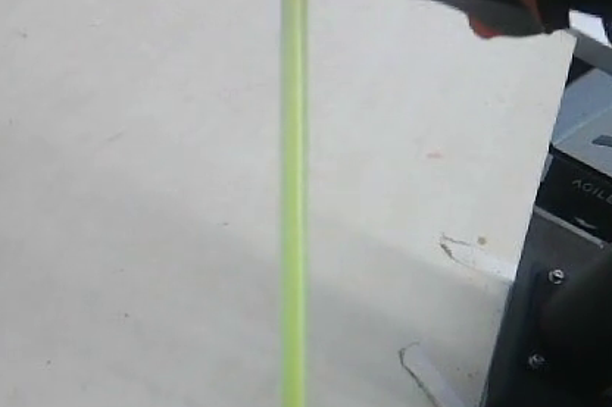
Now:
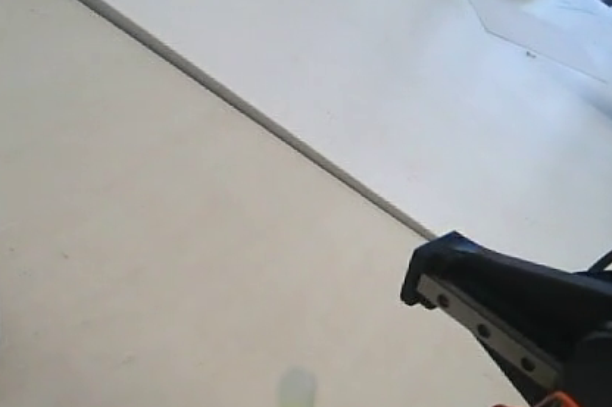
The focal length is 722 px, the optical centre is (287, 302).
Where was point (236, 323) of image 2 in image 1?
[222, 84]
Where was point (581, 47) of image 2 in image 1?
out of view
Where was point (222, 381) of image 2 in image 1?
[217, 145]
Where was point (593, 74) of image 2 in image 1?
out of view
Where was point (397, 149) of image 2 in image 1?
out of view
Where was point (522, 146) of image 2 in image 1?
out of view
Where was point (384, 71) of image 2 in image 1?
out of view
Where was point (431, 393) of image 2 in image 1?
[442, 127]
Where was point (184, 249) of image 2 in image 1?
[153, 9]
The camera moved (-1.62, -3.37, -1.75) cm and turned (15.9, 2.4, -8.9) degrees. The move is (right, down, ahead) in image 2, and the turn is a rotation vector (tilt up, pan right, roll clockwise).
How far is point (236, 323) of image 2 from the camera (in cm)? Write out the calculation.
Match in image 1: (222, 84)
Lens distortion: small
Without the rotation = (222, 84) rotated by (-15.9, -2.4, 8.9) degrees = (213, 280)
Disparity in y = 280 - 323 = -43 px
Pixels from centre = 280 - 302 = -22 px
Depth = (focal length × move down - pixels from centre × move ahead) / disparity = (722 × (-3.37) - (-22) × (-1.75)) / (-43) = (-2433.14 - 38.5) / (-43) = -2471.64 / (-43) = 57.5 cm
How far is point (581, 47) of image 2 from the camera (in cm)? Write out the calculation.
Match in image 1: out of view, so can't triangulate
Depth by eye ≈ 142.5 cm
